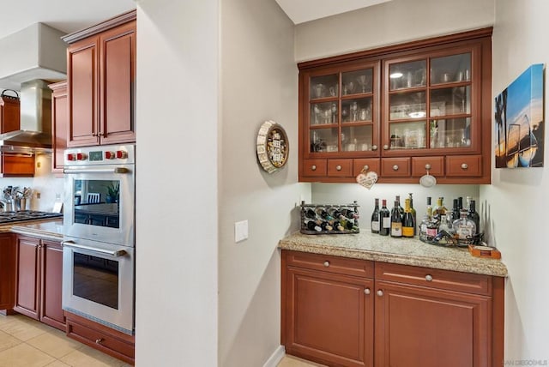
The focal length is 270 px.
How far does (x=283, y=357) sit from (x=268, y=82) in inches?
82.9

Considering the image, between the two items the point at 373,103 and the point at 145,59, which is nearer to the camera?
the point at 145,59

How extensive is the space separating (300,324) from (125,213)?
1533 millimetres

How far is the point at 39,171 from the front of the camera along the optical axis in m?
3.84

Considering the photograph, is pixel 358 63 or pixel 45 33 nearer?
pixel 358 63

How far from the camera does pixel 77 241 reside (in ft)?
7.11

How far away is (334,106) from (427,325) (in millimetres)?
1751

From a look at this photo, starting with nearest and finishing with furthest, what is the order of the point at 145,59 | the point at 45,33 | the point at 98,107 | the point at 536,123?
the point at 536,123 → the point at 145,59 → the point at 98,107 → the point at 45,33

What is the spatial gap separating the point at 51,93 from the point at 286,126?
301 centimetres

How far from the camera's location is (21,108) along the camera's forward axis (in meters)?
3.26

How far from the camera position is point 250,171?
1.78 meters

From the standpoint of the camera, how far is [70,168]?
7.23ft

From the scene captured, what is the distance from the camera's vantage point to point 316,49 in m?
2.30

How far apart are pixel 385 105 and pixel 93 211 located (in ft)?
7.83

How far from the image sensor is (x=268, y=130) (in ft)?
6.13

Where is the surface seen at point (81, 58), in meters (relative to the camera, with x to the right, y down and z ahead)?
(-1.55, -1.00, 2.20)

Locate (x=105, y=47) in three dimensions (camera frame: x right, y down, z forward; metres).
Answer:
(-1.27, -1.02, 2.05)

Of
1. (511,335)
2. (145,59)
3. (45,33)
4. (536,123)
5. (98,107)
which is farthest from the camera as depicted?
(45,33)

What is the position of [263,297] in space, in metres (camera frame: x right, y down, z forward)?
(-0.08, 0.81, 1.95)

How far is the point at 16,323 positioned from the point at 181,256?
8.03 feet

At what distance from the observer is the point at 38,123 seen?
313cm

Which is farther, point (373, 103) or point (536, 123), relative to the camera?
point (373, 103)

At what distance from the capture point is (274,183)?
2.08 metres
